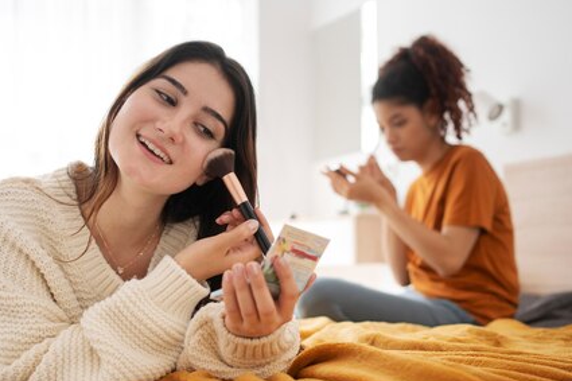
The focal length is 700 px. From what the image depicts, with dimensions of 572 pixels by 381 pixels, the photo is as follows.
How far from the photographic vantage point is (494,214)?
1789 millimetres

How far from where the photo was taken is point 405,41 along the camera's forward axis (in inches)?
119

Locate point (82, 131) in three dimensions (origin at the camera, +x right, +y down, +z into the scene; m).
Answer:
(-0.92, -0.27, 3.26)

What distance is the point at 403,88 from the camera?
6.24 feet

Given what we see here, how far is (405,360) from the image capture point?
743mm

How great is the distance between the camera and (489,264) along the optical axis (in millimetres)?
1738

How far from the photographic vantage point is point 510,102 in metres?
2.40

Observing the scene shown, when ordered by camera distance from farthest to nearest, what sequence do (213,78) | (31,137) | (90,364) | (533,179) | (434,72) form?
1. (31,137)
2. (533,179)
3. (434,72)
4. (213,78)
5. (90,364)

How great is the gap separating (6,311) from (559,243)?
1729 millimetres

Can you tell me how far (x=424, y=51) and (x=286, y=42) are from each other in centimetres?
195

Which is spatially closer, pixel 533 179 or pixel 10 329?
pixel 10 329

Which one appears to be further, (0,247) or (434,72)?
(434,72)

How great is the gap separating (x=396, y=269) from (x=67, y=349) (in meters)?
1.38

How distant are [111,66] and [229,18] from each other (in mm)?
702

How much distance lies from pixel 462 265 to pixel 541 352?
2.33 ft

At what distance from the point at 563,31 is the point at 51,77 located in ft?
7.10

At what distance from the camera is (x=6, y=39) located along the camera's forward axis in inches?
123

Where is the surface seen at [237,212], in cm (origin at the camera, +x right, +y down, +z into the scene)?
(-7, 3, 99)

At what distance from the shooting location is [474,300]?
1.71 metres

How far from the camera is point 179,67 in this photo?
1138 mm

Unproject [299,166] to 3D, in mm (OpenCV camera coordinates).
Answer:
(74, -129, 3769)

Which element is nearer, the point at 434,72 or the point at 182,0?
the point at 434,72

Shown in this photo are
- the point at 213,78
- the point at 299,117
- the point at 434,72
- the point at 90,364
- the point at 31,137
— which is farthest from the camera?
the point at 299,117
